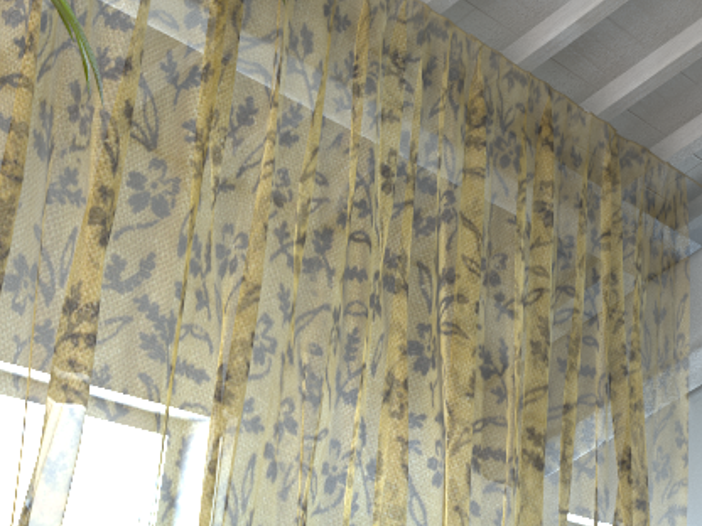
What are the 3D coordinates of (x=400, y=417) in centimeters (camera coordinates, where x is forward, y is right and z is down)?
(1277, 43, 130)

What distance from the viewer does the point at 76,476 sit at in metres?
8.03

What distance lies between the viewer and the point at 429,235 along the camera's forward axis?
895 centimetres

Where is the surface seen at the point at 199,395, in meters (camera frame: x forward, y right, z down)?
(8.26, -0.81, 0.72)

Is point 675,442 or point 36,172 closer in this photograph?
point 36,172

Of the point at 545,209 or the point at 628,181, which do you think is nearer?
the point at 628,181

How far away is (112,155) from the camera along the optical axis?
1219 cm

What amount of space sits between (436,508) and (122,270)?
2.17 meters

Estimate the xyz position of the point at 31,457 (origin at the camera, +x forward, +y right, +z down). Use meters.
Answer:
(7.87, -1.63, 0.99)

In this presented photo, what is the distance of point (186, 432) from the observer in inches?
314

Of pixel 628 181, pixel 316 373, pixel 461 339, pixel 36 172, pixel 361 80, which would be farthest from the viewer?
pixel 361 80

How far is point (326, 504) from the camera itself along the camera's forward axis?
27.1 ft

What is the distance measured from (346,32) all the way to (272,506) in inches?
109

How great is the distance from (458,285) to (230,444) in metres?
2.17

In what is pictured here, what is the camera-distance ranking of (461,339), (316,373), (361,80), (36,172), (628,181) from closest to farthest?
(36,172), (316,373), (628,181), (461,339), (361,80)

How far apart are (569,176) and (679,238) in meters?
1.08

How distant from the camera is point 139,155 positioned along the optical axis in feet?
28.2

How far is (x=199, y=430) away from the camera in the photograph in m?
8.24

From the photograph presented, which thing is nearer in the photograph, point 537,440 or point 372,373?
point 372,373

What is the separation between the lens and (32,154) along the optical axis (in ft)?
25.1

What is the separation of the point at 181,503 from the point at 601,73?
4350 millimetres

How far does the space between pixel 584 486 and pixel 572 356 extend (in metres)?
3.66

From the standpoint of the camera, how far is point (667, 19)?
431 centimetres
